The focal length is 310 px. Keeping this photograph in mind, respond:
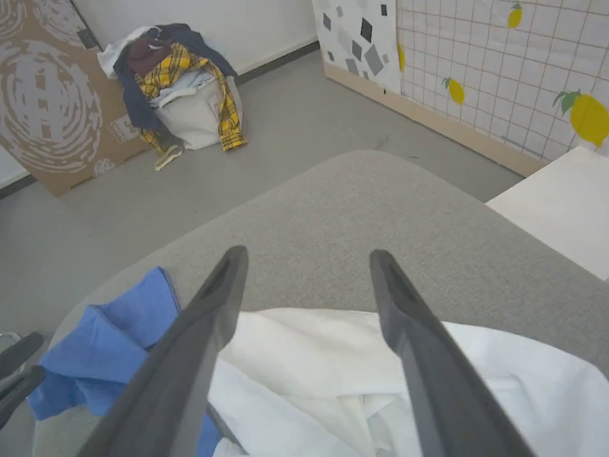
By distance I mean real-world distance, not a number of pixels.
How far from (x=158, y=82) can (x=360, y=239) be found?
1.138 metres

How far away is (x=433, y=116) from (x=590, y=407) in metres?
0.922

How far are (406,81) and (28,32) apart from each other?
1355mm

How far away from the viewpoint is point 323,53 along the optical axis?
134.3 centimetres

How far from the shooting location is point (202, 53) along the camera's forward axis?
1.169 m

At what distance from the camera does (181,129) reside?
1295mm

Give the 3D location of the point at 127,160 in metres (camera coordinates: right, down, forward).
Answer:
(-0.856, -0.326, 1.478)

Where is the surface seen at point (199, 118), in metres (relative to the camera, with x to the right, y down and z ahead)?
(-0.423, -0.445, 1.247)

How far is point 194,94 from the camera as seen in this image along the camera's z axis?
3.846ft

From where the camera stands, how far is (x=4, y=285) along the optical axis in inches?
43.27

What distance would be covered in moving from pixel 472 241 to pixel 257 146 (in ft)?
3.485

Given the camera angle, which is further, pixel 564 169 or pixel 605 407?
pixel 564 169

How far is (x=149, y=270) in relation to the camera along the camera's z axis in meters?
0.382

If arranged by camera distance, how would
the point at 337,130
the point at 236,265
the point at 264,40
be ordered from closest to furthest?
the point at 236,265, the point at 337,130, the point at 264,40

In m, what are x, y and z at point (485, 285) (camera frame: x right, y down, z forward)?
(0.149, 0.047, 0.258)

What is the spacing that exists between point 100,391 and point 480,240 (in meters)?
0.362

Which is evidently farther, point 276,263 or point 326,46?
point 326,46

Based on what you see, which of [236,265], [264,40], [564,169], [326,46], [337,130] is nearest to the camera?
[236,265]

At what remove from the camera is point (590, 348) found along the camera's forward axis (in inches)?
8.29

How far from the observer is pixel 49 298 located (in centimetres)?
98.7

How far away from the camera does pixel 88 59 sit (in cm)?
118.6

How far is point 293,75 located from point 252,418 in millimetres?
1647
